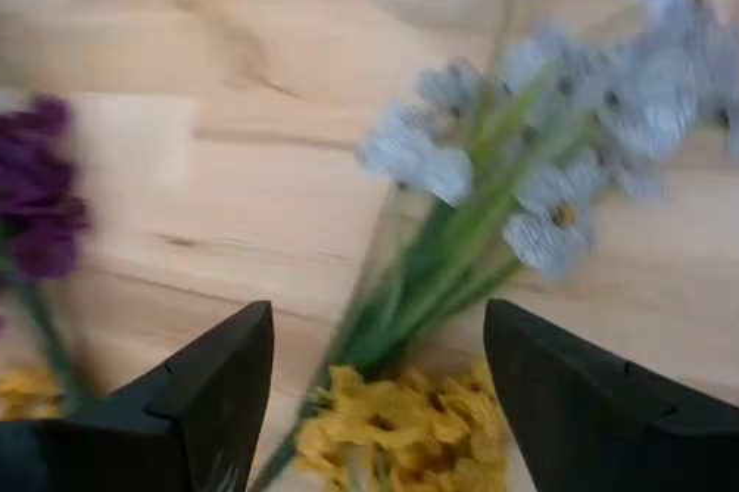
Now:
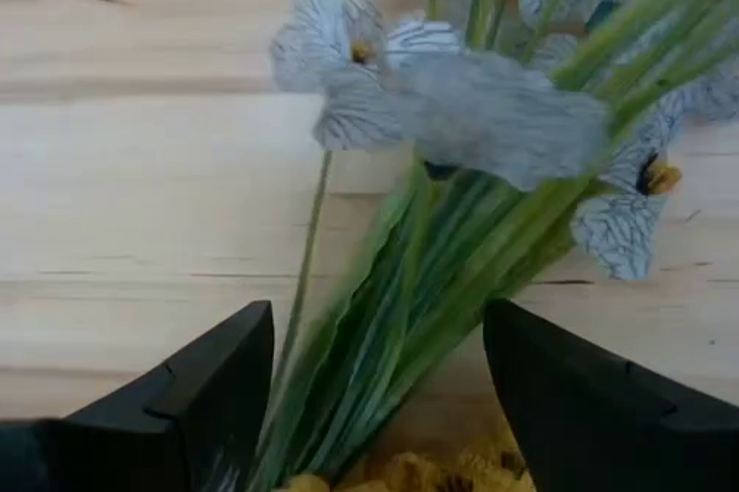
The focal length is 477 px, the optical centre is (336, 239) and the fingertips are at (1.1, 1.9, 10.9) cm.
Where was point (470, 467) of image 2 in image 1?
[449, 386]
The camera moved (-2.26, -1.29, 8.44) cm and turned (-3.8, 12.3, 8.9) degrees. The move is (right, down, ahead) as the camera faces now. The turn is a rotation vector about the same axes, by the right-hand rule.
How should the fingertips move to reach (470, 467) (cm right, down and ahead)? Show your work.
Same point in image 1: (449, 386)
Lens distortion: small
Corrected for the turn = (449, 386) rotated by (3.8, -12.3, -8.9) degrees = (362, 338)
Shift in y = 338 - 467 = -129 px
Pixels from centre = 338 - 239 = 99 px
Depth = (focal length × move down - pixels from centre × move ahead) / shift = (477 × (-1.29) - 99 × 8.44) / (-129) = (-615.33 - 835.56) / (-129) = -1450.89 / (-129) = 11.2 cm
Right of the camera = (x - centre x) × depth / focal length = (470 - 336) × 11.2 / 477 = 3.1 cm
Down from the camera = (y - centre y) × depth / focal length = (467 - 239) × 11.2 / 477 = 5.4 cm
Offset = (right, down, depth) - fingertips = (3.1, 5.4, 11.2) - (1.1, 1.9, 10.9) = (2.0, 3.5, 0.3) cm
If I closed now, would that point be between the fingertips? no
